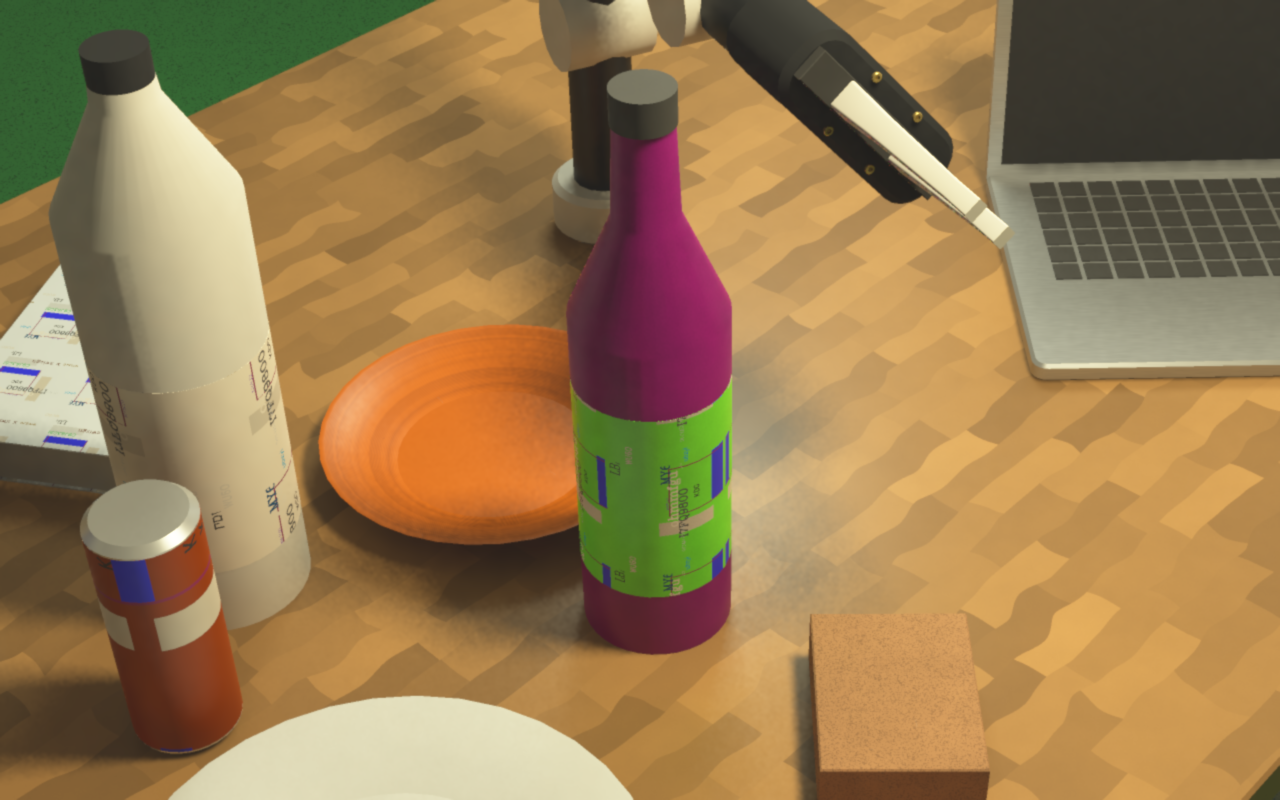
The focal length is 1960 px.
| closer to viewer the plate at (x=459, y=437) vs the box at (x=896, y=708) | The box |
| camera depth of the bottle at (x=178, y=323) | 885 millimeters |
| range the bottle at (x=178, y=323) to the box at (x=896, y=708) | 373 millimeters |
